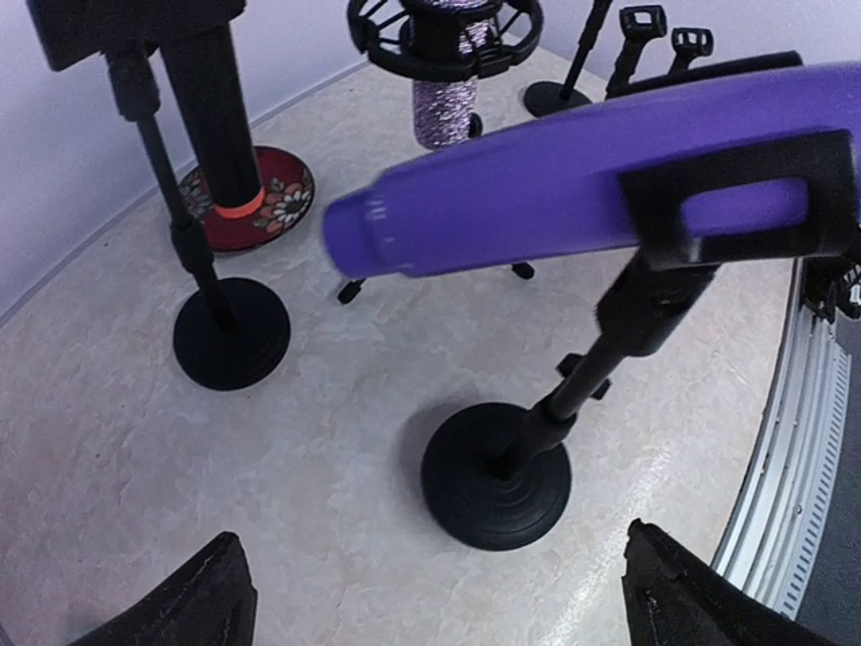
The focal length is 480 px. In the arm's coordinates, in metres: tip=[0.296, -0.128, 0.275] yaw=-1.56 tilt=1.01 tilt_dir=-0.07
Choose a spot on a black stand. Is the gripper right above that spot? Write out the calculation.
Black stand: at (498, 471)
Spot straight below the gripper: (396, 577)
Gap right in the image ≈ 0.074 m
Gap up in the image ≈ 0.075 m
Image right, in the arm's axes = (cos(yaw), sin(yaw)) = (cos(-1.56), sin(-1.56)) = (0.011, -1.000)
Image up, in the arm's axes = (-sin(yaw), cos(yaw)) = (1.000, 0.011)
Move = gap right · image right + gap up · image up = 0.074 · (0.011, -1.000) + 0.075 · (1.000, 0.011) = (0.076, -0.073) m
Goal = tip + move = (0.296, -0.128) + (0.076, -0.073) = (0.372, -0.201) m
Length of the move = √(0.076² + (-0.073)²) = 0.105 m
Lined up (within 0.02 m)? 0.105 ≥ 0.02, so no
